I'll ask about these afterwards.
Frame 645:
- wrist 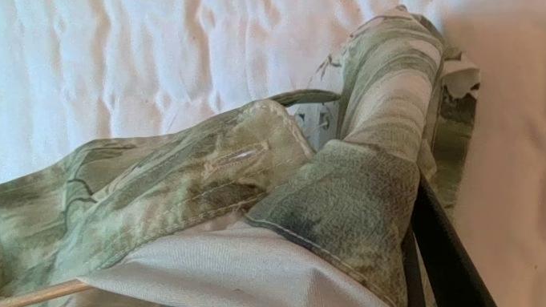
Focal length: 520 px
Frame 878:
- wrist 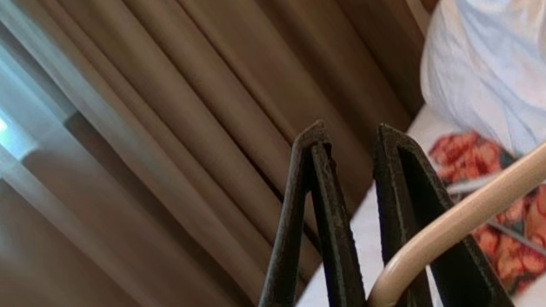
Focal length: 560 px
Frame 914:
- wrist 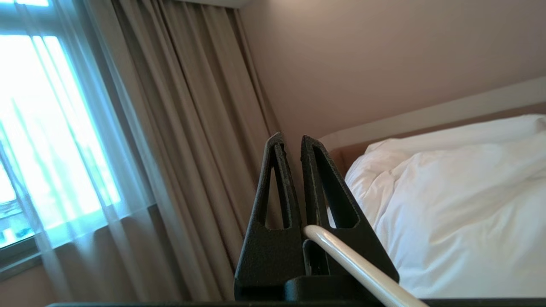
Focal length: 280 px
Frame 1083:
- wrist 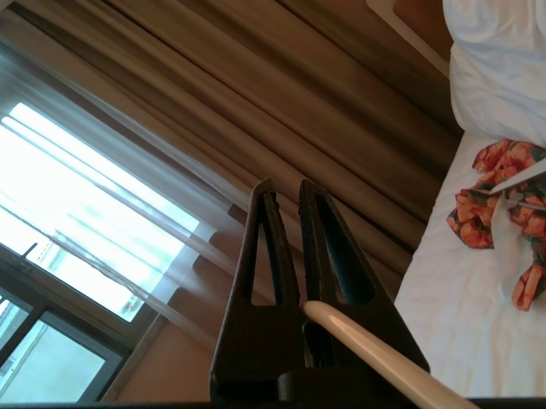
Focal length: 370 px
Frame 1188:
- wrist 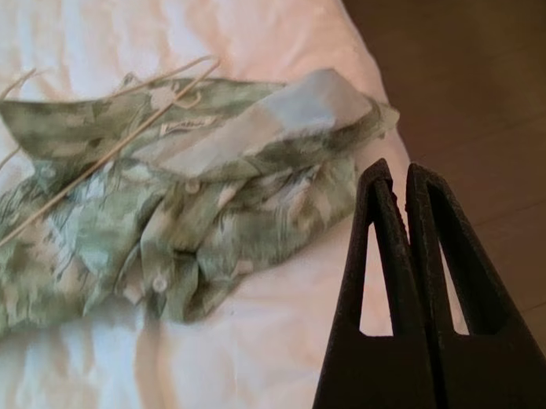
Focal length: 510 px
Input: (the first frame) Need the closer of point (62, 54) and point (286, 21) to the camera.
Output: Point (286, 21)
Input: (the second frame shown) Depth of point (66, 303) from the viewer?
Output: 148.8 centimeters
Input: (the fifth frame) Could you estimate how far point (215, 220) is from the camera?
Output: 45.2 centimeters
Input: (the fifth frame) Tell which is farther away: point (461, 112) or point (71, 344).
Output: Point (461, 112)
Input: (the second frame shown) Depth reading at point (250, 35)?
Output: 184.2 centimeters
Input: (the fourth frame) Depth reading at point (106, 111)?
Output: 158.0 centimeters
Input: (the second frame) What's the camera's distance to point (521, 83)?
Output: 86.6 centimeters
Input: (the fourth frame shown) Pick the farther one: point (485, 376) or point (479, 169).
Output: Point (479, 169)
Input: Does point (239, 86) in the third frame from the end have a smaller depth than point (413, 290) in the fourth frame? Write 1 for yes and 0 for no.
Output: 0
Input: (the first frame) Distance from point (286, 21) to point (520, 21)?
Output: 15.9 centimeters
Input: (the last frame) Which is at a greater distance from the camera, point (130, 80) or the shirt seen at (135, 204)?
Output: Point (130, 80)
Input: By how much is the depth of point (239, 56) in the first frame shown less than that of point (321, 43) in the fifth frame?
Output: 18.9 centimeters
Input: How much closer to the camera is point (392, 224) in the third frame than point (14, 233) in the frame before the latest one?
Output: 56.9 centimeters
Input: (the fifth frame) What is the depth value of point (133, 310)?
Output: 49.2 centimeters
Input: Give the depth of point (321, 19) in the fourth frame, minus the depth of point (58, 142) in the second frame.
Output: 33.4 centimeters
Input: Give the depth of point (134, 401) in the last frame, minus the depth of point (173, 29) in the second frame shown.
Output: -118.6 centimeters
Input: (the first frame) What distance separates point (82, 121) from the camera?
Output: 52.8 centimeters
